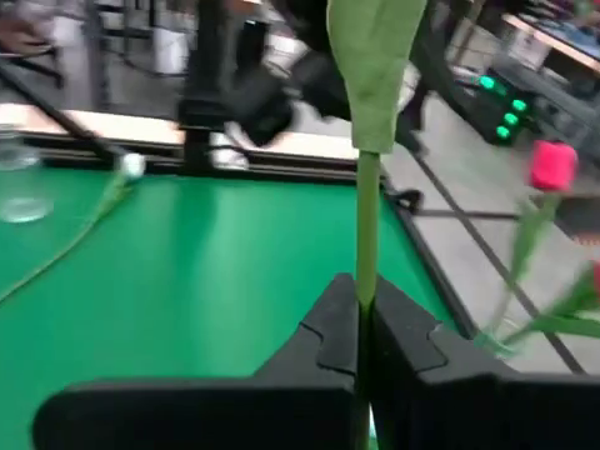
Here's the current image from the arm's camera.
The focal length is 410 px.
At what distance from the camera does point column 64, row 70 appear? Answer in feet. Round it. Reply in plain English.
Its depth is about 8ft.

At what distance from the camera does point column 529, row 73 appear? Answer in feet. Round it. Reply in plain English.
Its depth is about 11ft.

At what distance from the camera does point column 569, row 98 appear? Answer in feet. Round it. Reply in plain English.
Its depth is about 10ft.

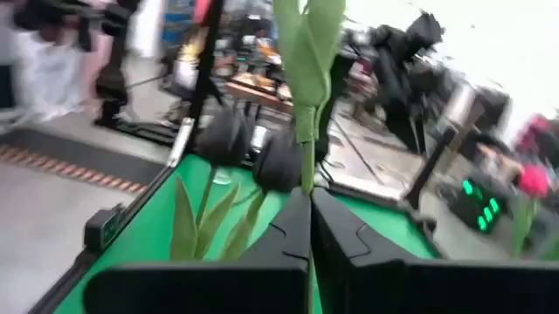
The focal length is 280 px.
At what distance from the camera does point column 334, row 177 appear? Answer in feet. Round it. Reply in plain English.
Its depth is about 3ft.

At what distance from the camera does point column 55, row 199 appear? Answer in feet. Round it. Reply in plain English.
Its depth is about 5ft.

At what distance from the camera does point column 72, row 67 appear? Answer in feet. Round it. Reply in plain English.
Its depth is about 9ft.

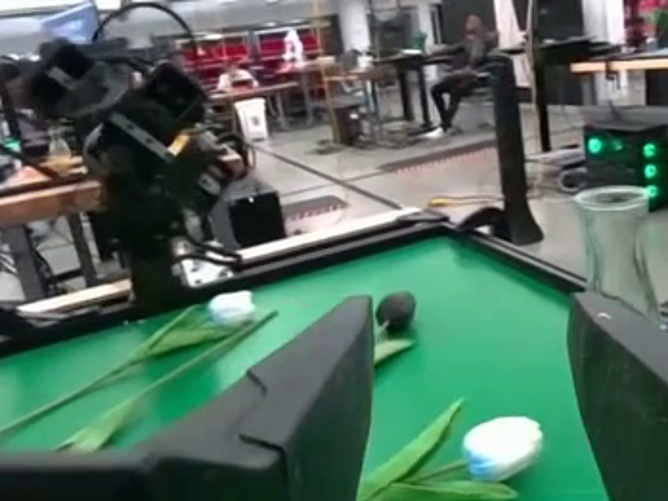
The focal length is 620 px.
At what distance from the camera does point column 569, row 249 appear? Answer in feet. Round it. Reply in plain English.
Its depth is about 10ft.

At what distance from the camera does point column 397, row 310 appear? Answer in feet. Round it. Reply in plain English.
Its depth is about 2ft.

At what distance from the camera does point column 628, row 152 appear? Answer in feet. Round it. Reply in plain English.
Its depth is about 11ft.

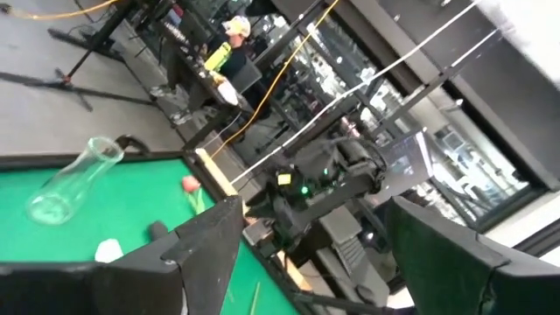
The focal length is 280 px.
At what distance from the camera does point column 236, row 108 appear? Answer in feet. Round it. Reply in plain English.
Its depth is about 8ft.

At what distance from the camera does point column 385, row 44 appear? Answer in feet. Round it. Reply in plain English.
Its depth is about 11ft.

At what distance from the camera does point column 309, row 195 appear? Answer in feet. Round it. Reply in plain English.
Its depth is about 2ft.

